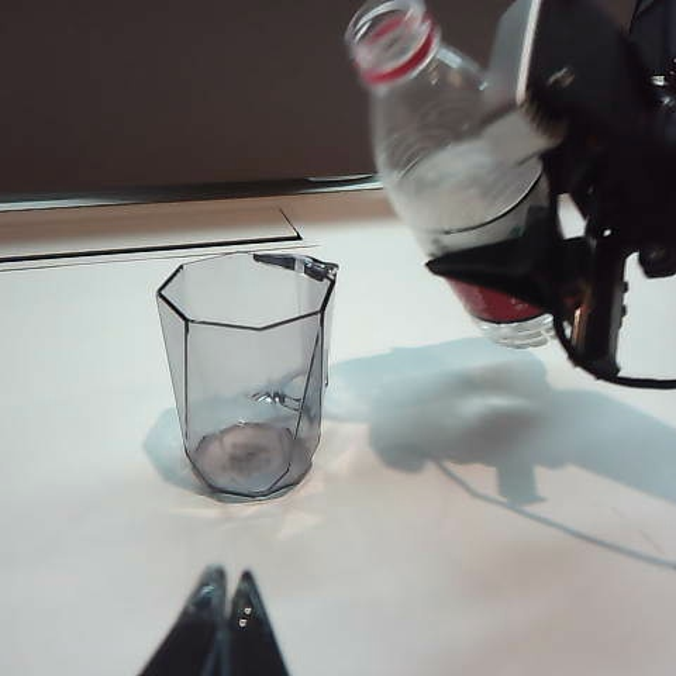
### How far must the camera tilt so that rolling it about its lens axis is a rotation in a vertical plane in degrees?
30

